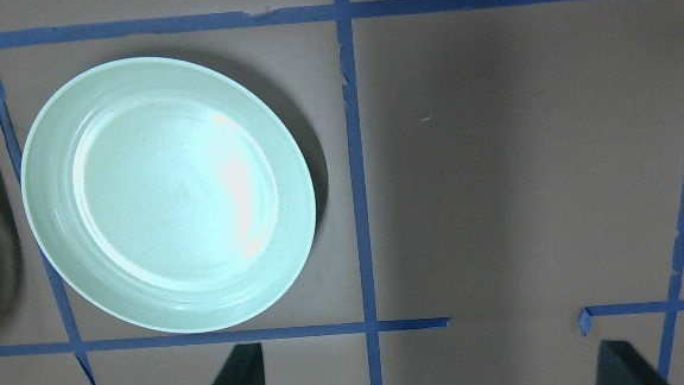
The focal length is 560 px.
Edge to edge, the plate at (169, 193) spans 196 millimetres.
